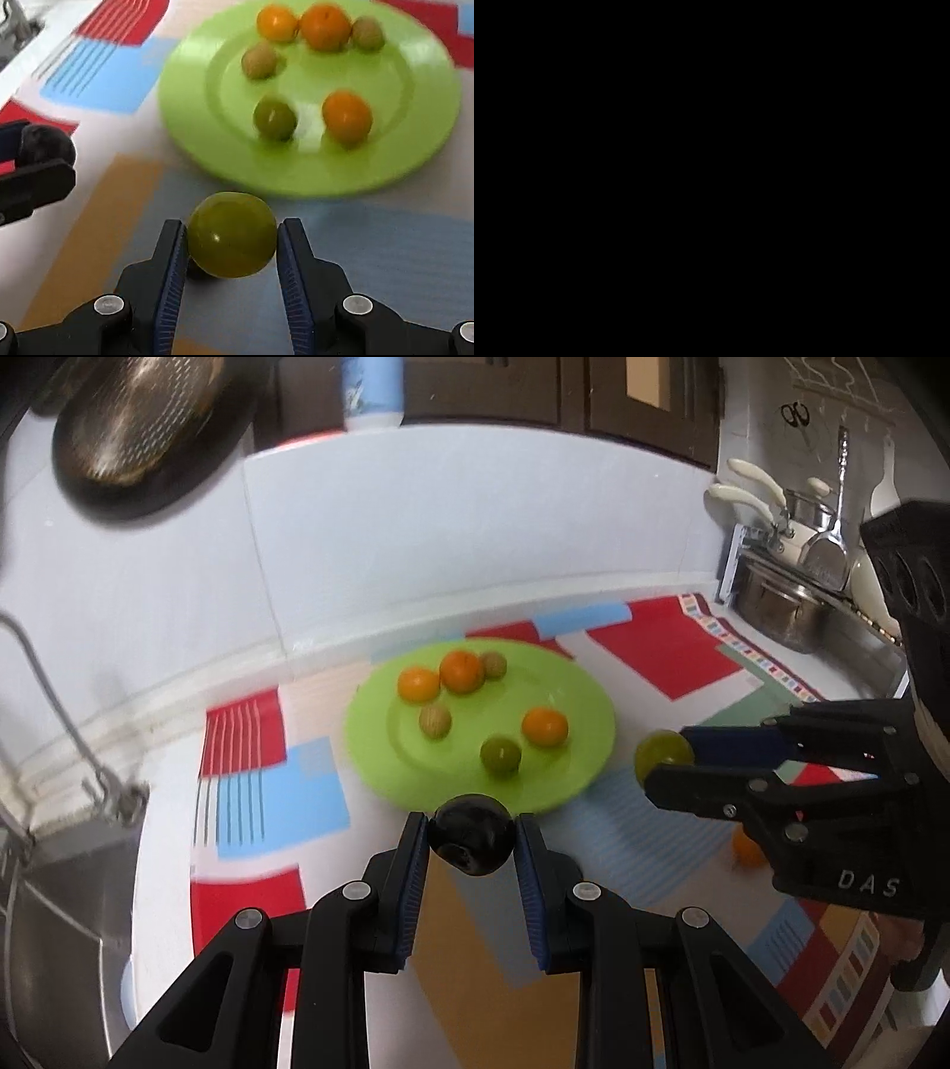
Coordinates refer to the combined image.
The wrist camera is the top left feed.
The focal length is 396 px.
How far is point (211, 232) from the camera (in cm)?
11.6
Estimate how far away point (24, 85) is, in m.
0.325
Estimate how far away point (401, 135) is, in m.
0.230
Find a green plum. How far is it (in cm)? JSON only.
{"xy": [232, 241], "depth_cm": 11.4}
